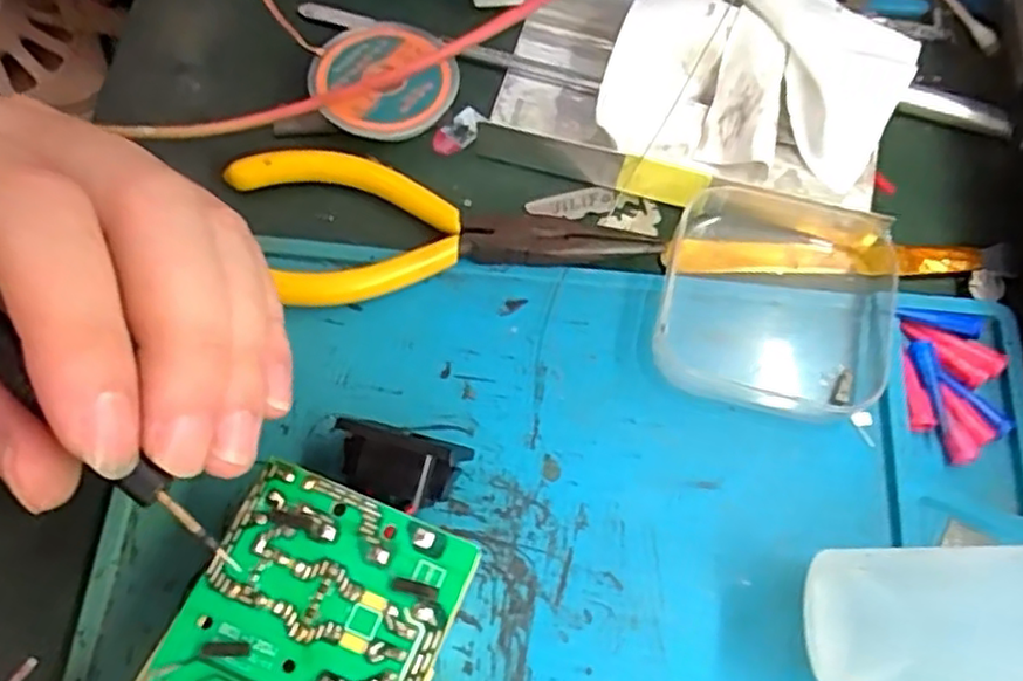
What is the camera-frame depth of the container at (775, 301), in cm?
22.1
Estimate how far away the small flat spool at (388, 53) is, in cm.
24.5
